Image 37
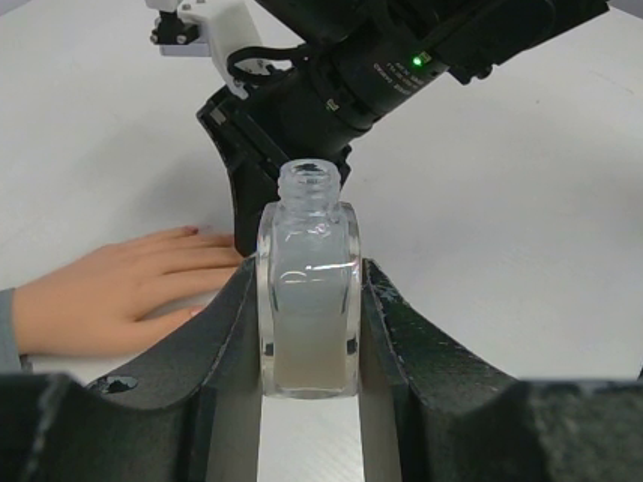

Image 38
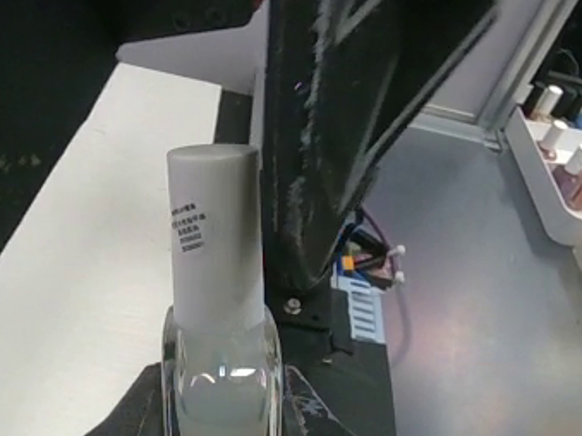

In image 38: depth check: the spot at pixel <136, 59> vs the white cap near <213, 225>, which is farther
The spot at pixel <136, 59> is the more distant one.
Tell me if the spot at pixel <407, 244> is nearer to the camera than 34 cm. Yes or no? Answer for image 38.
No.
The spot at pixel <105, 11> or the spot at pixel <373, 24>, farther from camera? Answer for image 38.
The spot at pixel <105, 11>, I'd say.
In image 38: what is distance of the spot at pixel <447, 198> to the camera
Depth: 75.3 cm.
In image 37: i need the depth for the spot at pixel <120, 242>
The camera is 47.2 cm from the spot at pixel <120, 242>.
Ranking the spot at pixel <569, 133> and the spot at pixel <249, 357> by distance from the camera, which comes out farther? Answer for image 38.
It's the spot at pixel <569, 133>.
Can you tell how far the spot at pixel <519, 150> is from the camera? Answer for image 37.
Looks like 55.0 cm.
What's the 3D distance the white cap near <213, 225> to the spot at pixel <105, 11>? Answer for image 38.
About 8.6 cm, straight-line.
